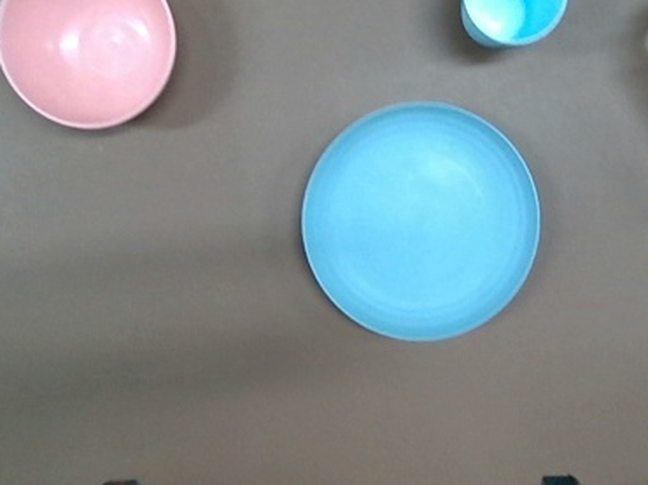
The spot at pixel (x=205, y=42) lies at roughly 58 cm from the camera.
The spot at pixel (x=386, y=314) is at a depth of 59 cm.
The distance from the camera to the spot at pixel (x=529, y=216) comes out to 57 cm.
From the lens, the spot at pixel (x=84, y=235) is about 60 cm away.
